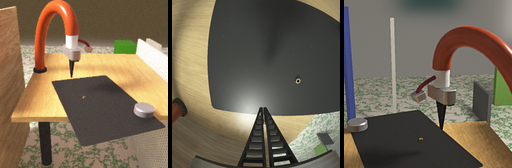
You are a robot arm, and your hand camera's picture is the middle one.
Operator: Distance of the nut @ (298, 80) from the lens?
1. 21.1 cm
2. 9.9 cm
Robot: 1
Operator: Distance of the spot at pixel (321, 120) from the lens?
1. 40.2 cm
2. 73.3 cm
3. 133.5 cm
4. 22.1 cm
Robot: 3
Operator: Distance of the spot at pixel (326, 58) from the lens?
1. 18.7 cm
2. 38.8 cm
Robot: 1
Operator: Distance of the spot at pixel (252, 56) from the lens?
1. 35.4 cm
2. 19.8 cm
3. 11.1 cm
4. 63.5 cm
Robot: 2
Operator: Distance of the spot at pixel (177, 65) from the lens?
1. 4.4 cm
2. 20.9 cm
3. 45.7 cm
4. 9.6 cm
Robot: 2
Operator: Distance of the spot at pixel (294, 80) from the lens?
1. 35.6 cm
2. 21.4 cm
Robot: 2
